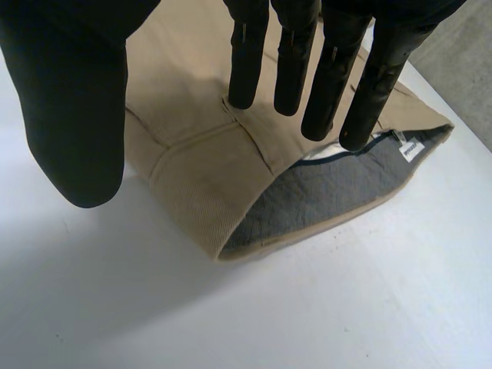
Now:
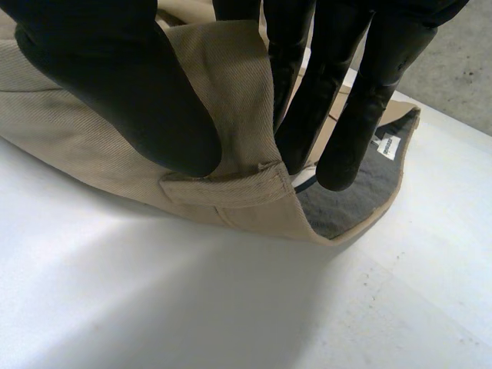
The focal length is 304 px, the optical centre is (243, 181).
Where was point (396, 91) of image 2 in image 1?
[446, 105]
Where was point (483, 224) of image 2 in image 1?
[457, 242]
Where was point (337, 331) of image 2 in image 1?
[299, 255]
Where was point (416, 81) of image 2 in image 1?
[470, 102]
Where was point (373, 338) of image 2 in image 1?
[324, 270]
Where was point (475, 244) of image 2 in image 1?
[440, 251]
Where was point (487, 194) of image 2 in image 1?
[478, 223]
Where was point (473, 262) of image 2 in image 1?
[429, 262]
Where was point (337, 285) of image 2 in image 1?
[313, 229]
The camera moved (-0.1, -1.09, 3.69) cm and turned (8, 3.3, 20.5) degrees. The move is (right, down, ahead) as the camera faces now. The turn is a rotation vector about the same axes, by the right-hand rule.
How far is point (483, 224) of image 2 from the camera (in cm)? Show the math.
Match in image 1: (457, 242)
Lens distortion: small
Without the rotation = (457, 242) rotated by (-8, -3.3, -20.5) degrees = (451, 208)
Shift in x = 451 - 483 = -32 px
Pixels from centre = 451 - 243 = 208 px
Depth = (focal length × move right - pixels from centre × move ahead) / shift = (304 × (-0.1) - 208 × 3.69) / (-32) = (-30.4 - 767.52) / (-32) = -797.92 / (-32) = 24.9 cm
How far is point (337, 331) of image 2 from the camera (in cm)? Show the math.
Match in image 1: (299, 255)
Lens distortion: small
Without the rotation = (299, 255) rotated by (-8, -3.3, -20.5) degrees = (314, 277)
Shift in y = 277 - 331 = -54 px
Pixels from centre = 277 - 181 = 96 px
Depth = (focal length × move down - pixels from centre × move ahead) / shift = (304 × (-1.09) - 96 × 3.69) / (-54) = (-331.36 - 354.24) / (-54) = -685.6 / (-54) = 12.7 cm
